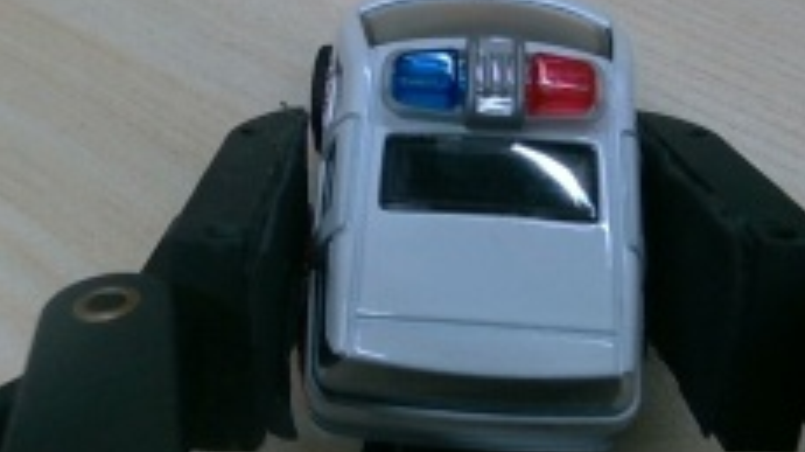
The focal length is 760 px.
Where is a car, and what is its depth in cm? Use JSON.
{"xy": [470, 355], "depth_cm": 7.0}
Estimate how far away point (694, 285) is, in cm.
7.5
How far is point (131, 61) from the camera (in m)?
0.12
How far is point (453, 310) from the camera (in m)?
0.07
